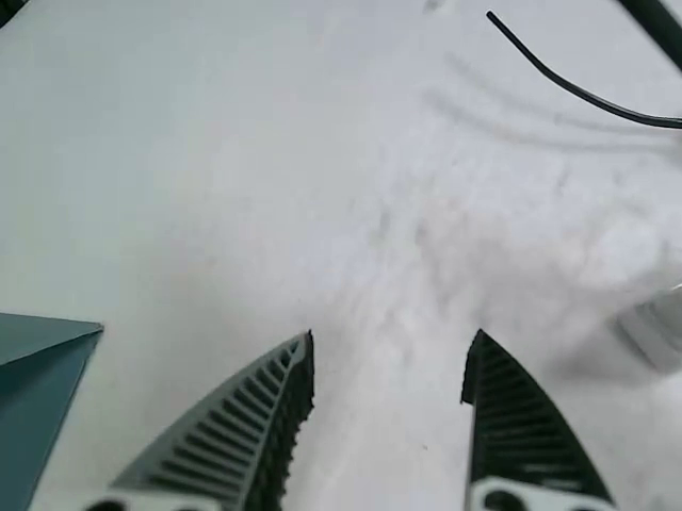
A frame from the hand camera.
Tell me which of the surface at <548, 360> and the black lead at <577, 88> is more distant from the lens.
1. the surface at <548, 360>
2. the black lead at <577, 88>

2

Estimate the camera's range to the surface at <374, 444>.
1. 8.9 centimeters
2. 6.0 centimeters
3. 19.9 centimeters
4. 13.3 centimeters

3

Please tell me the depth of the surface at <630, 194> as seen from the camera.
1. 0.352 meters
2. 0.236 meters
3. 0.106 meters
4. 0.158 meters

2

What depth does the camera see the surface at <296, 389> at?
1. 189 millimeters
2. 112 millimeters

2

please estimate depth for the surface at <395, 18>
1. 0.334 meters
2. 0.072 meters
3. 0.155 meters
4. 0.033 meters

1

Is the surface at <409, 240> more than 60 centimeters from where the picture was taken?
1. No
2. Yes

1

